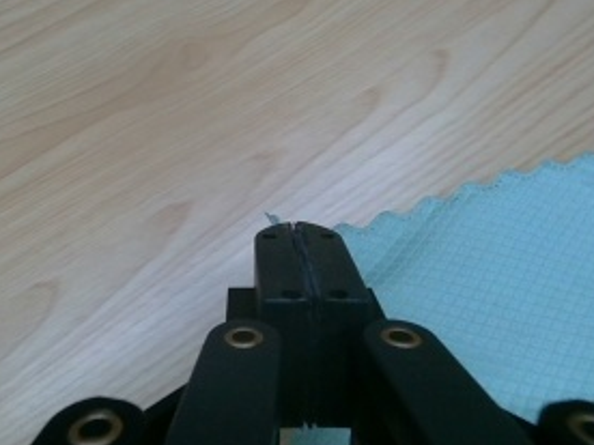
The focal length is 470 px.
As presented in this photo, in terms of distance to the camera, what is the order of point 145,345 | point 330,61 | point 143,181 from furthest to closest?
point 330,61, point 143,181, point 145,345

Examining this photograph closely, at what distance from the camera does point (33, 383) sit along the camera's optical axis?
130 millimetres

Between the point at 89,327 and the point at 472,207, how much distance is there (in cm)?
12.8

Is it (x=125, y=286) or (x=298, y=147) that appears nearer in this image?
(x=125, y=286)

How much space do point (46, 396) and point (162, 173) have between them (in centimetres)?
8.2

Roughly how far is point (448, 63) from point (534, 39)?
3.7 centimetres

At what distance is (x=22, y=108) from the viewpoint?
17.6 centimetres

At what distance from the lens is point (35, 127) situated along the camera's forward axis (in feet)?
0.563

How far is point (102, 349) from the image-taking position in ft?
0.444

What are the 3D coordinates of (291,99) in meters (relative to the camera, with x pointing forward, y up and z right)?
(0.180, 0.047, -0.003)

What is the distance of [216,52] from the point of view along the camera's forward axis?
0.191 metres

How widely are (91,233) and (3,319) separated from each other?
0.039 metres

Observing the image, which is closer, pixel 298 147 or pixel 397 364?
pixel 397 364

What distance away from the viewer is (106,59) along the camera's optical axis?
0.188 m

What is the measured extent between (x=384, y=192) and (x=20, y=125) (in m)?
0.139

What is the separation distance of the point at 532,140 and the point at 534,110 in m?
0.014

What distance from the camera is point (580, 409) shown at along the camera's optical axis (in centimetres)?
6.1

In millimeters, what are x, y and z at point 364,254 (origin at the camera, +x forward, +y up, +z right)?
(143, -10, 20)

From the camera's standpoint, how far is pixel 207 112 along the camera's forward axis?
17.6cm

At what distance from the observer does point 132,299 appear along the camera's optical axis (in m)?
0.143

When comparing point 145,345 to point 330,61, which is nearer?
point 145,345

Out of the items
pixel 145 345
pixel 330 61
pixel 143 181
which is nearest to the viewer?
pixel 145 345

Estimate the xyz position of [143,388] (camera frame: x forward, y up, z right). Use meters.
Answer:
(0.131, -0.048, -0.045)
